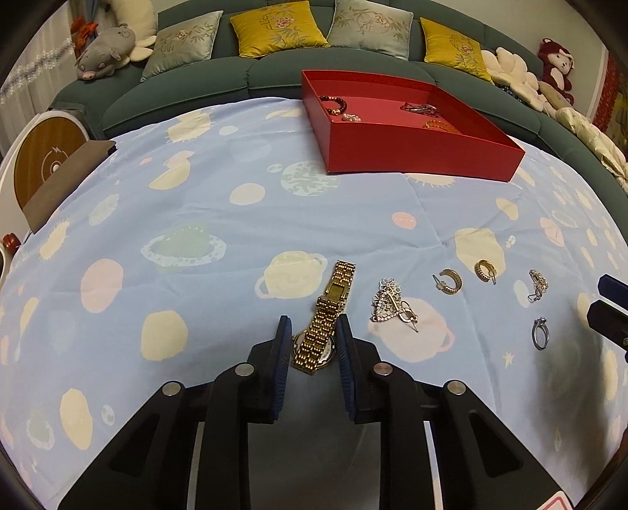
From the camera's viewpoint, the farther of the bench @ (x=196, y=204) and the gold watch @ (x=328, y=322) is the bench.
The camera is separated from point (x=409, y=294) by 13.9 cm.
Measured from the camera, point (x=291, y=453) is 8.9 cm away.
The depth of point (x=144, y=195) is 18.7 cm.
